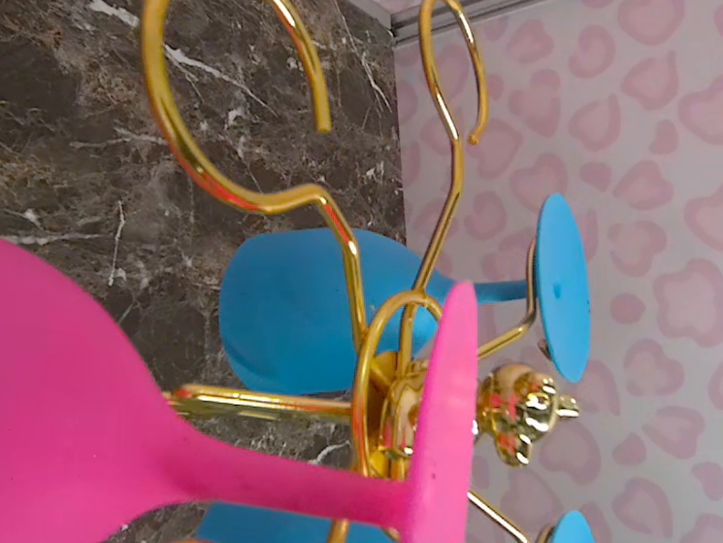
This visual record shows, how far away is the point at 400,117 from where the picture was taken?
0.876 metres

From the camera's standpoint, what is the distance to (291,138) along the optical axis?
24.72 inches

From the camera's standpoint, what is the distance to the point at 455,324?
117mm

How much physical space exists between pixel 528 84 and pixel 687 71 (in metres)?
0.186

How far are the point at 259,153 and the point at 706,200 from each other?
48.2cm

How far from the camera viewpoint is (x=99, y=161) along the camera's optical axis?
0.452 meters

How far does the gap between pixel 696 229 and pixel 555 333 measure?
1.713ft

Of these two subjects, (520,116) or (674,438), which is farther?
(520,116)

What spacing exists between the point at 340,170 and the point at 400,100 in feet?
0.758

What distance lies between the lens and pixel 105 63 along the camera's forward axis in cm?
46.1

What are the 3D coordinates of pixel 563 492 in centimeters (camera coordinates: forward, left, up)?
(78.1, -24.2, -24.2)

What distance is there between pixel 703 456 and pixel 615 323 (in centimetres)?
15.6

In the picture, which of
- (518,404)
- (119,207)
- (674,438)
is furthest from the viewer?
(674,438)

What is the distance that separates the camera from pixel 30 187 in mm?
411

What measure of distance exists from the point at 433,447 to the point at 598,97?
2.420 feet

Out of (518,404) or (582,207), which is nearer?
(518,404)

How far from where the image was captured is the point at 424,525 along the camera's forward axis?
0.094 metres

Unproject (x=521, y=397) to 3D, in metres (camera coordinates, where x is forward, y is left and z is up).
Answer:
(0.180, -0.044, -0.032)

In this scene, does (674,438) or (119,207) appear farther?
(674,438)

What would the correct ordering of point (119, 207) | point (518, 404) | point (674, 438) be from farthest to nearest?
point (674, 438) > point (119, 207) > point (518, 404)

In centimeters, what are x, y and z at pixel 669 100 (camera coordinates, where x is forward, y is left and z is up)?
(70.8, -35.0, 18.2)

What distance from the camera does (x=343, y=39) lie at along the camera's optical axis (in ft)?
2.367

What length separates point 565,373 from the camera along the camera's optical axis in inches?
10.85
